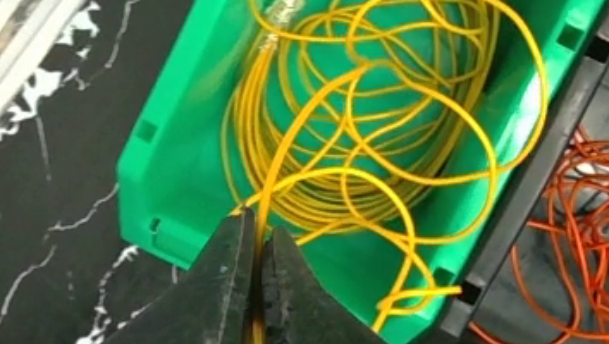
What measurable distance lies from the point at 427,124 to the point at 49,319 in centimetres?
20.1

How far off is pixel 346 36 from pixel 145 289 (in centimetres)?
15.0

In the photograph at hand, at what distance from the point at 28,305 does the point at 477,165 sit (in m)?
0.227

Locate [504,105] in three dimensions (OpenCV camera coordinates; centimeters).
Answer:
(6.8, -2.3, 25.5)

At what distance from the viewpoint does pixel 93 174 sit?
13.53 inches

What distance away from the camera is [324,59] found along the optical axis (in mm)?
317

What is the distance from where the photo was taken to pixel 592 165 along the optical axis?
31.3 centimetres

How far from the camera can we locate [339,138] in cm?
31.9

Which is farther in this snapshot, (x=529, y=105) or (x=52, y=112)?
(x=52, y=112)

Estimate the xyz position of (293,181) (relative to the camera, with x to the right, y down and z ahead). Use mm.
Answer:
(-5, 4, 314)

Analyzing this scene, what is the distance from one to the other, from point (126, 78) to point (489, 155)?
17.2cm

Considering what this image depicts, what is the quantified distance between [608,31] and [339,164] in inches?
4.76

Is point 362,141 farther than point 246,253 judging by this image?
Yes

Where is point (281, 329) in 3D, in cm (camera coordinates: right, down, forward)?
(-0.3, 1.9, 9.1)

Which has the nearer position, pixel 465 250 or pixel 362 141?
pixel 465 250

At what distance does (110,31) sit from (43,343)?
15.4 cm

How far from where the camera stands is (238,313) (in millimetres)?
97

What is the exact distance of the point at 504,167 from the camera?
9.55 inches

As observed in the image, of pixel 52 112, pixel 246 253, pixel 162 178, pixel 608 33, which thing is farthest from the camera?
pixel 52 112

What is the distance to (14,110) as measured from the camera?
0.344 m

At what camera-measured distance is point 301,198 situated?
316 millimetres

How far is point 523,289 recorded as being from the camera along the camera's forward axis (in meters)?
0.322

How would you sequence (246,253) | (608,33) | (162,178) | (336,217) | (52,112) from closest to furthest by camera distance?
(246,253)
(608,33)
(162,178)
(336,217)
(52,112)
